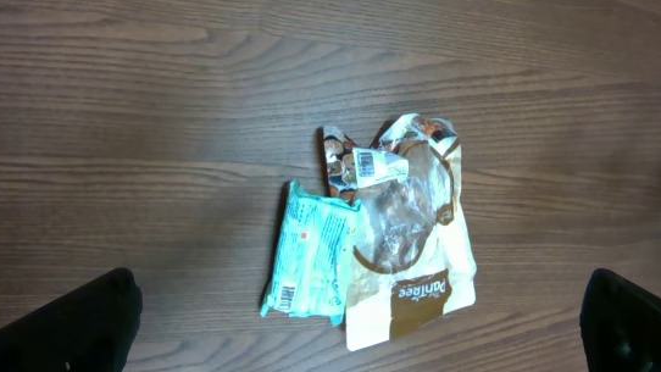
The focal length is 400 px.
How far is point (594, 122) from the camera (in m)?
0.485
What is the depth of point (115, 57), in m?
0.342
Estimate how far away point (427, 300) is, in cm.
39.0
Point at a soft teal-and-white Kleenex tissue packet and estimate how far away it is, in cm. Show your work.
Position in the image: (311, 272)
Edges: (301, 316), (328, 198)
Span in the image = sqrt((328 - 301)^2 + (316 - 198)^2) = 121 px
Physical span ≈ 11.2 cm
Distance from the camera = focal length * physical span / span in the image = 400 * 11.2 / 121 = 37.0 cm
